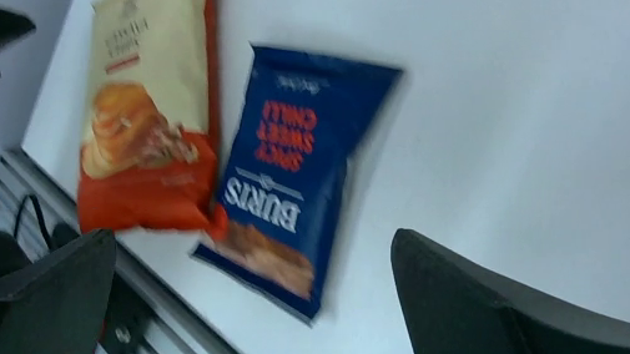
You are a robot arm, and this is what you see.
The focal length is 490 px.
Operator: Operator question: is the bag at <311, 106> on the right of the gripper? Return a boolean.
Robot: True
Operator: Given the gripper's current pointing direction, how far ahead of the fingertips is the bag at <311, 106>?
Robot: Approximately 194 millimeters
